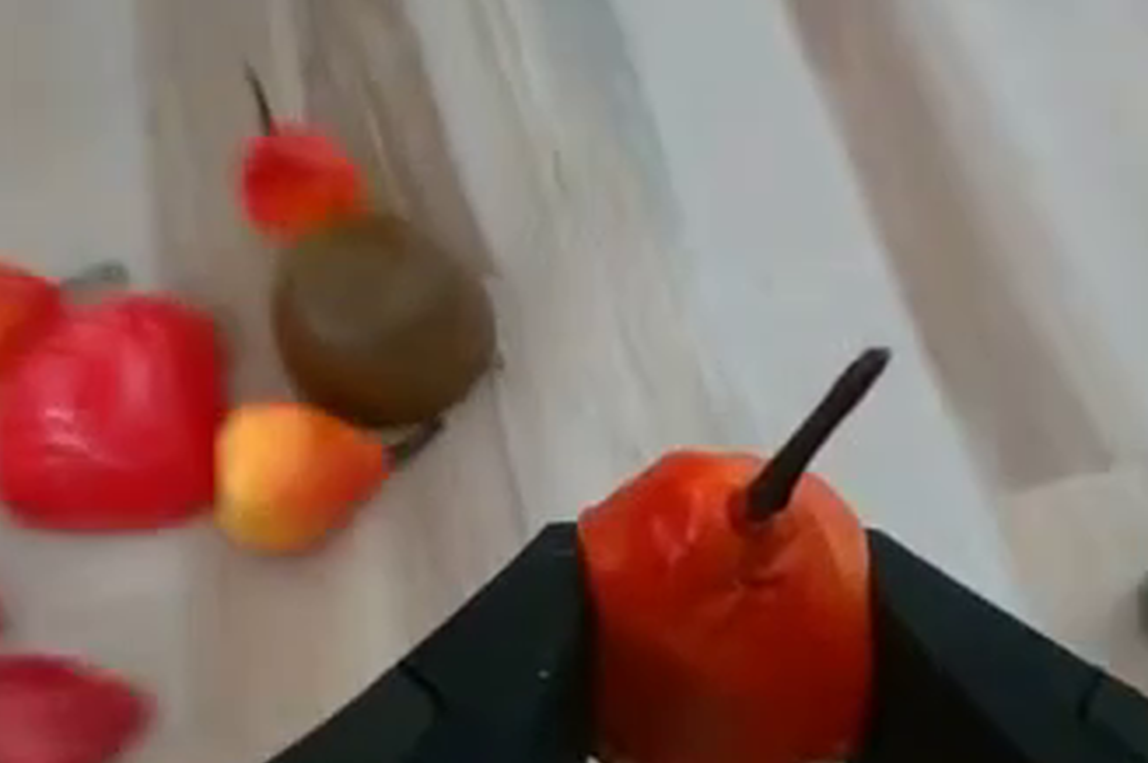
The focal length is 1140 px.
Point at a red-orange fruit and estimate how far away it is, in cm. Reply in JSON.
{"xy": [719, 617], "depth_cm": 8.9}
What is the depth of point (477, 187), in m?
0.291
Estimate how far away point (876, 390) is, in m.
0.261
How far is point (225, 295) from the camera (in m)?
0.281
